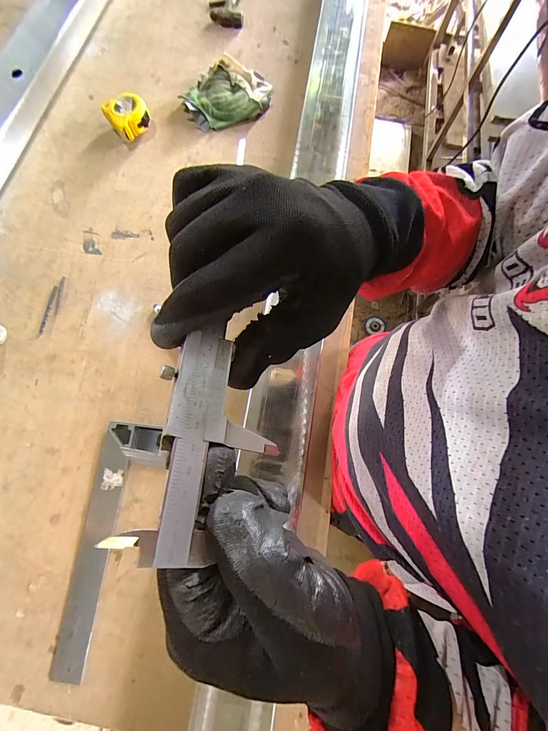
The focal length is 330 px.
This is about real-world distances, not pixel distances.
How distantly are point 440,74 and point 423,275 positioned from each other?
2162mm

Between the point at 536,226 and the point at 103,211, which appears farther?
the point at 103,211

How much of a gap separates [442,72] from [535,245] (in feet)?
7.115

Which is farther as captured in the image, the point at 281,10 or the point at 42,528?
the point at 281,10

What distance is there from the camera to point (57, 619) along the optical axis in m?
0.462

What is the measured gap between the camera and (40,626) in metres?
0.458

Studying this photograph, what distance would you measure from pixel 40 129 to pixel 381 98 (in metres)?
1.981

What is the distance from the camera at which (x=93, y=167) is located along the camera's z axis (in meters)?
0.670

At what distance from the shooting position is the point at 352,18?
752 mm

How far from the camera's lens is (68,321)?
22.82 inches

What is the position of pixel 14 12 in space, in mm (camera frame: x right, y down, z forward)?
(-643, -875, 809)

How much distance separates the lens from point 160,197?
646 millimetres

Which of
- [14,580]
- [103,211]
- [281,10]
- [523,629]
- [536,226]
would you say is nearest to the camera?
[523,629]

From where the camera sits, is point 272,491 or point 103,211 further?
point 103,211

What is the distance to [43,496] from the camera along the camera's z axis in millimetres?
504

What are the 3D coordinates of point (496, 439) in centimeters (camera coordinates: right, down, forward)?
(13.6, 4.5, 20.0)

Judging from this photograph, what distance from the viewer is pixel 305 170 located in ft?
1.980

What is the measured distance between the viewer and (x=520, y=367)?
8.06 inches

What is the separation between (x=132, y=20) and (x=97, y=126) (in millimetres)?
309

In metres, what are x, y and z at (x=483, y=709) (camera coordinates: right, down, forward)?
(0.128, 0.211, 0.200)

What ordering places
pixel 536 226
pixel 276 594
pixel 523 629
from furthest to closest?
pixel 536 226, pixel 523 629, pixel 276 594

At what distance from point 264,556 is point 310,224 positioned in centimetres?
13.8

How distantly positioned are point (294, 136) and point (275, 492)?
80.8cm
